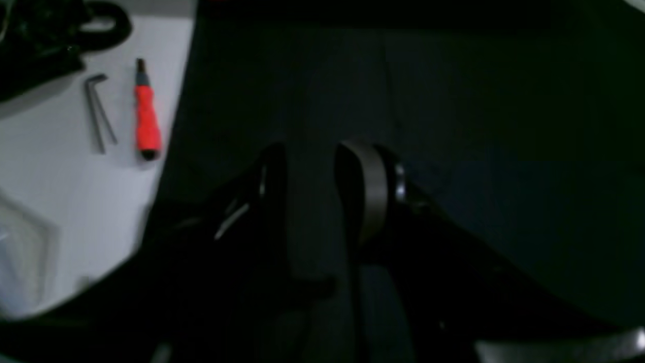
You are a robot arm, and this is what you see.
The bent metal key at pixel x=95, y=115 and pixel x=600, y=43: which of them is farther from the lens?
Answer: Pixel x=600, y=43
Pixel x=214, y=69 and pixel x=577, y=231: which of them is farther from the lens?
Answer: Pixel x=214, y=69
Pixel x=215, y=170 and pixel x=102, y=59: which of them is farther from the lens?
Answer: Pixel x=102, y=59
